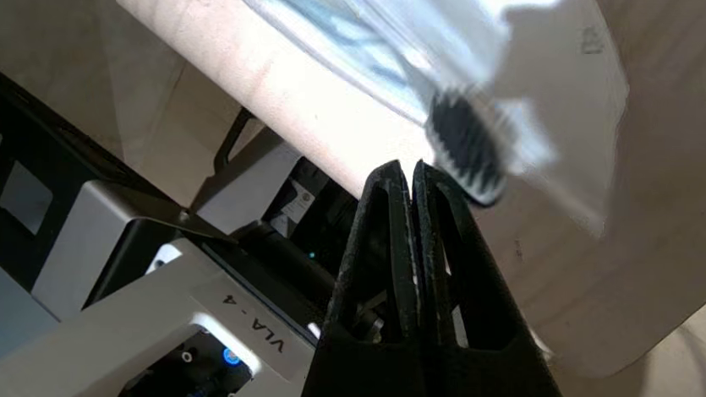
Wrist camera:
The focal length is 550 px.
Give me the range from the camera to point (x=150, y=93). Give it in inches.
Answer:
around 51.7 inches
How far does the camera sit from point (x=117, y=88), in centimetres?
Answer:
around 135.4 centimetres
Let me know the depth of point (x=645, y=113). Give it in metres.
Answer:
around 0.209 metres
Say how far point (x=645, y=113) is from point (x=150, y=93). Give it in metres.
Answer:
around 1.275 metres
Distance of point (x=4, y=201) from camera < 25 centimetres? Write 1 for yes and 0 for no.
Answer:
0
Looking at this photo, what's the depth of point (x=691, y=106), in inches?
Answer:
around 8.0 inches
